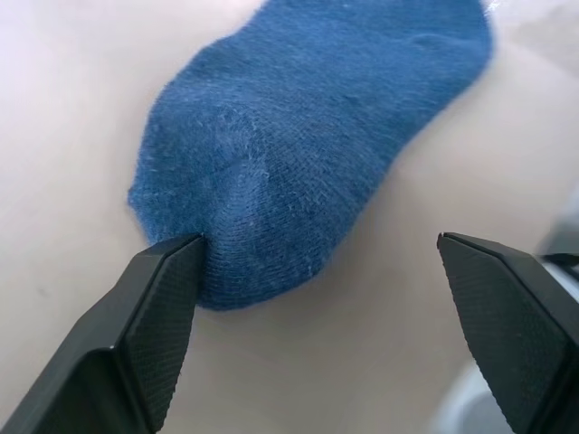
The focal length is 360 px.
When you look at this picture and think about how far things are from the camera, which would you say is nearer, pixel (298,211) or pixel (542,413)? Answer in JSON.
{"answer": "pixel (542,413)"}
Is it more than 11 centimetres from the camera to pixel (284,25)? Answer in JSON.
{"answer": true}
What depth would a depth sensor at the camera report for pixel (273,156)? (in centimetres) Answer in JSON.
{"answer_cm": 9.6}
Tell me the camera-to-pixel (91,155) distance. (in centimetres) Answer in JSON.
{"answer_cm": 11.7}
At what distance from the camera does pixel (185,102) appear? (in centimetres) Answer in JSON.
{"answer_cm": 10.8}
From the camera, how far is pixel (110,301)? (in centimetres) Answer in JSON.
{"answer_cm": 6.3}
